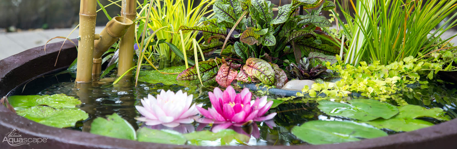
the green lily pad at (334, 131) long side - 5.3 in
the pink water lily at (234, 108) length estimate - 4.2 in
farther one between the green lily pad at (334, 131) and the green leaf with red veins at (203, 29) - the green leaf with red veins
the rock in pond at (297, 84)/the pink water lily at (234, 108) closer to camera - the pink water lily
